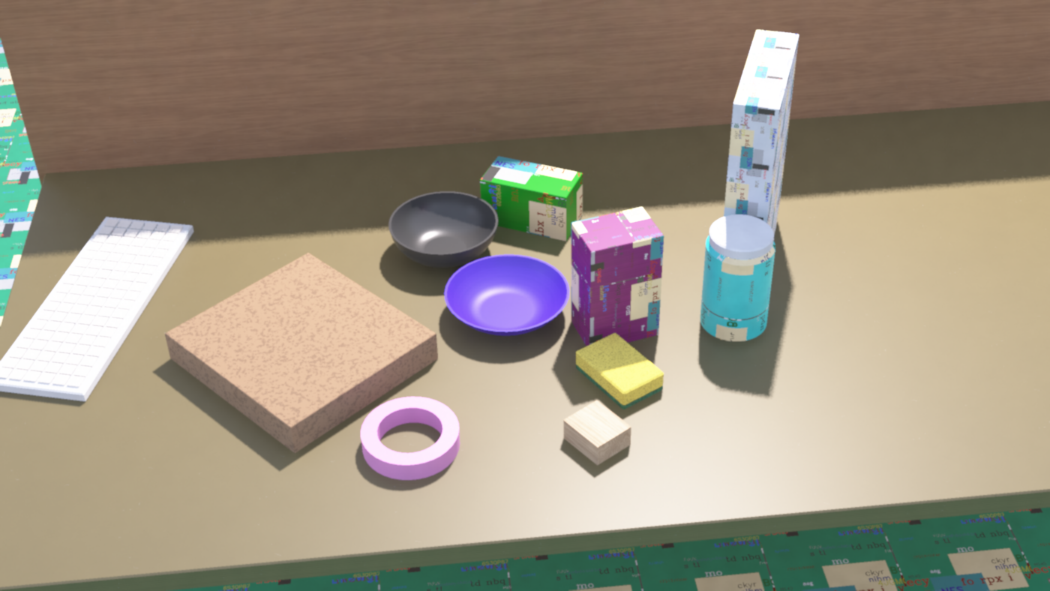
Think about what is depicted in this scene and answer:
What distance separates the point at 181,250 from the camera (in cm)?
193.6

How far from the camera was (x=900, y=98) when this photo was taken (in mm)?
2185

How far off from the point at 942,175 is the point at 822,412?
0.57m

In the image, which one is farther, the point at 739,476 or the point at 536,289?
the point at 536,289

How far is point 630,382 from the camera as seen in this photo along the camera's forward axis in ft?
5.47

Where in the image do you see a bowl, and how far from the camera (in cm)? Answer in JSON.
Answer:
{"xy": [507, 294], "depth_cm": 184.5}

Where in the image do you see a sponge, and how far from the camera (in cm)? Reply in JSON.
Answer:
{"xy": [619, 370], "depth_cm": 168.5}

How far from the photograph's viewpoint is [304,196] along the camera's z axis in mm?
2041

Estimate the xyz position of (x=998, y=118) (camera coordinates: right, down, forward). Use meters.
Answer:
(0.737, -0.275, 2.177)

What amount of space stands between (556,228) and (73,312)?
25.59 inches

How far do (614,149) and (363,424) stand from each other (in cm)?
70.4

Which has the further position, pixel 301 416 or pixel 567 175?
pixel 567 175

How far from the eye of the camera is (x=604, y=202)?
201.5 cm

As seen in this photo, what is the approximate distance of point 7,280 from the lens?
2919mm

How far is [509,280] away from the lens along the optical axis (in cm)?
185.7

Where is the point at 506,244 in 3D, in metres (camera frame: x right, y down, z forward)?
(-0.025, -0.071, 1.940)

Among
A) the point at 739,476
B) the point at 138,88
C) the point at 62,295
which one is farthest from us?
the point at 138,88

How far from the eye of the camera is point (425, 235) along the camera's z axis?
1949 millimetres

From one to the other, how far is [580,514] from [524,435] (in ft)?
0.46
